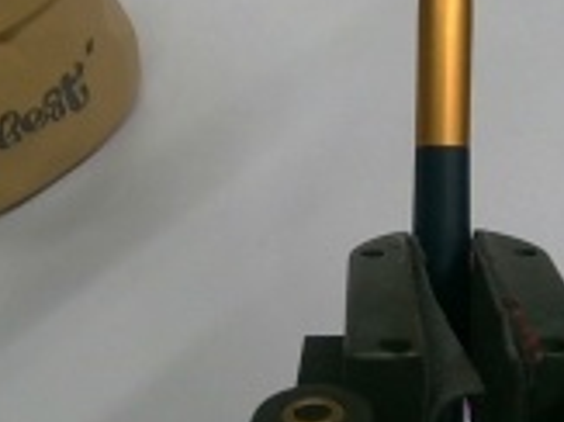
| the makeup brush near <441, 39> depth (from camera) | 9.2 cm |
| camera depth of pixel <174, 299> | 20.1 cm |
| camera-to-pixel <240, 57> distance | 24.0 cm |
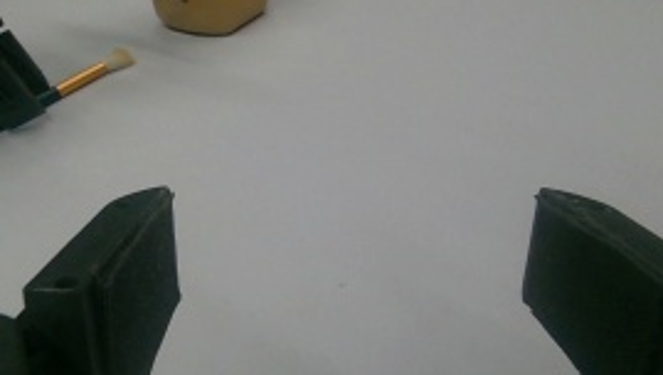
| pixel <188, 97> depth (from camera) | 30.5 cm |
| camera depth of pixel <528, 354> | 16.4 cm |
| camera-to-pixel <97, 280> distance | 6.9 cm |
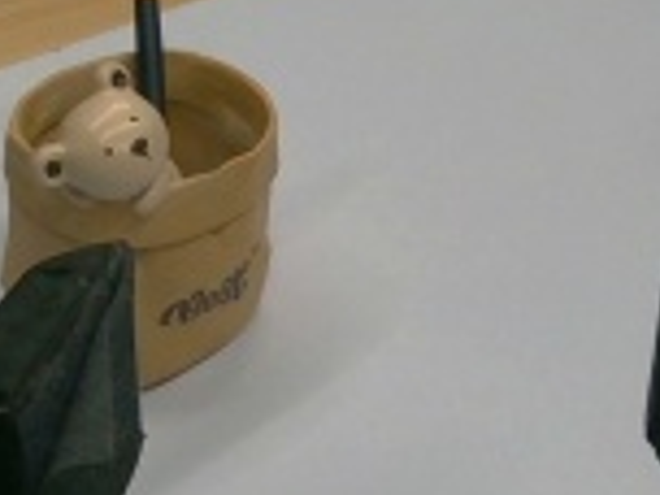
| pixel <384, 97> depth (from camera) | 44.3 cm |
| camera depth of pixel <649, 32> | 52.8 cm |
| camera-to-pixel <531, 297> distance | 35.2 cm |
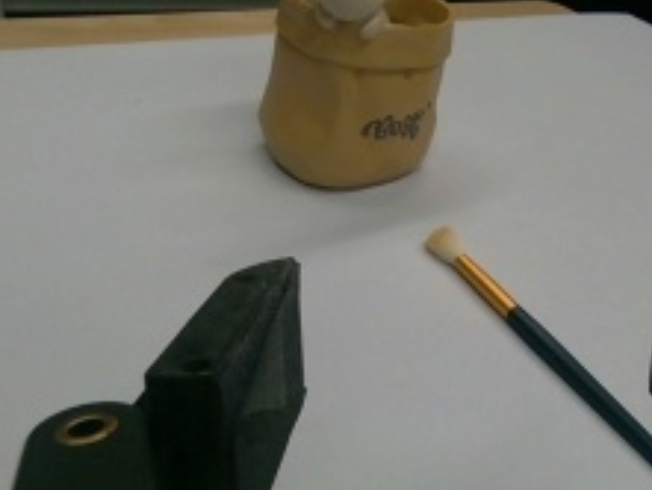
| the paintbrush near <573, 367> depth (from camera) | 21.7 cm |
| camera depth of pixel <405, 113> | 29.0 cm |
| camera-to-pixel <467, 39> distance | 51.6 cm |
